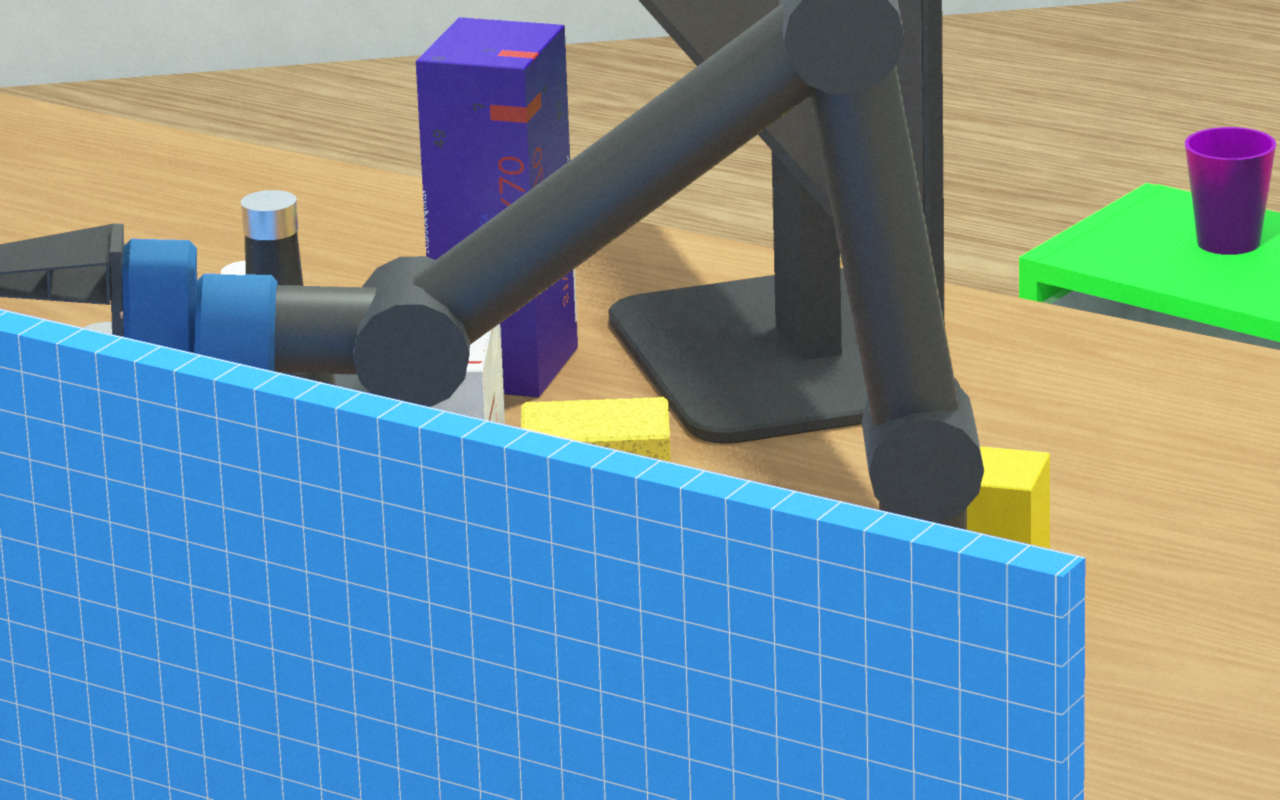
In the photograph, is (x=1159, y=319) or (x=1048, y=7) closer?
(x=1159, y=319)

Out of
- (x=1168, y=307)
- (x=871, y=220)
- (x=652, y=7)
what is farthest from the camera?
(x=1168, y=307)

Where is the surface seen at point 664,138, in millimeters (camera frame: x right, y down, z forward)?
(12, -130, 2418)

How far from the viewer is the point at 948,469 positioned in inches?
97.61

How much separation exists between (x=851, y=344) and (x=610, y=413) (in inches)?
7.83

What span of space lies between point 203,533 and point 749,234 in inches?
119.52

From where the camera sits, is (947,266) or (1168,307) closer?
(1168,307)

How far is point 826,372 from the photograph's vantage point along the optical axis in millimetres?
2931

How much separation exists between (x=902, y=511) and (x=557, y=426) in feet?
1.267

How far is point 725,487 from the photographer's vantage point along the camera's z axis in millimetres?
2021

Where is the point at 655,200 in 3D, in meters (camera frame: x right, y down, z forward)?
(0.008, -0.100, 2.435)

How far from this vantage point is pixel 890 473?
248.0 cm

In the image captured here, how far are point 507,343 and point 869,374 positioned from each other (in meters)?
0.488

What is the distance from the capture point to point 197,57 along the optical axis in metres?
5.700

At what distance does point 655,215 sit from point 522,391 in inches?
91.38

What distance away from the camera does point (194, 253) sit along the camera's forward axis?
2.446 m

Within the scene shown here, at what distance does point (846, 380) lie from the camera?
2919 mm

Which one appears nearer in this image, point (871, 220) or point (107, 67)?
point (871, 220)

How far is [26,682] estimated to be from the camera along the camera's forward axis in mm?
2275

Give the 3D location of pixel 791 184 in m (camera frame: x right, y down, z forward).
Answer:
(0.091, -0.130, 2.917)

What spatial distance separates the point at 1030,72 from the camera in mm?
5614

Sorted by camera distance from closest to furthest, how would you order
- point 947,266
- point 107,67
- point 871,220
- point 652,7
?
point 871,220
point 652,7
point 947,266
point 107,67

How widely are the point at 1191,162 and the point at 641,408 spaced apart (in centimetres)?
118.8
